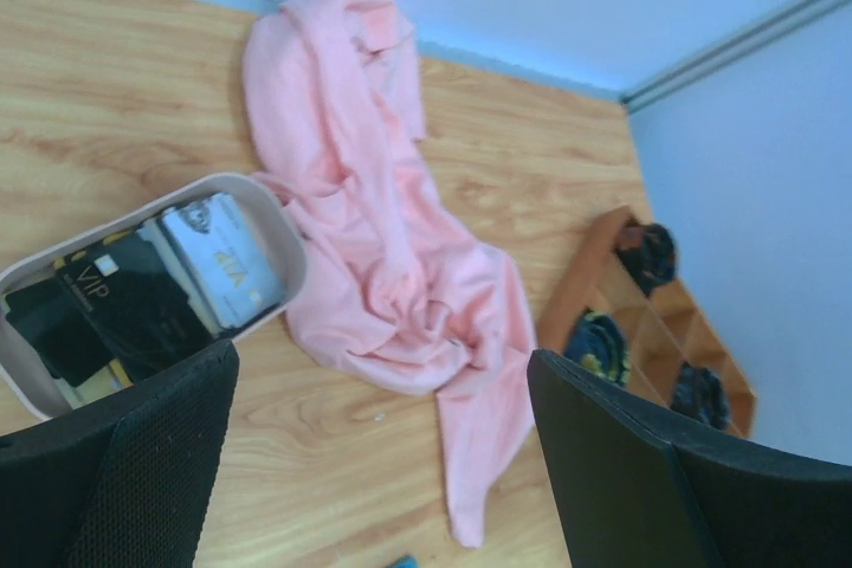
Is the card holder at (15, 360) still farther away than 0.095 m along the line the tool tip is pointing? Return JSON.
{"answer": false}
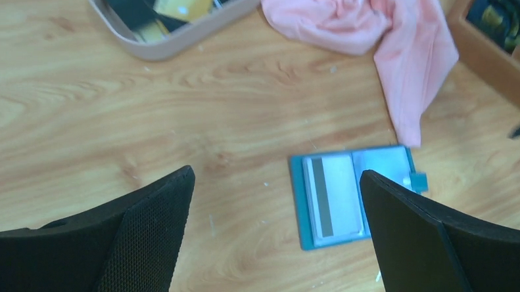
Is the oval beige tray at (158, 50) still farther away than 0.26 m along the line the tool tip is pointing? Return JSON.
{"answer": false}
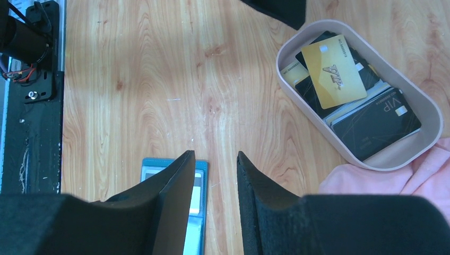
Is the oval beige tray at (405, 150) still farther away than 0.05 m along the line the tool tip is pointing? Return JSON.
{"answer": true}
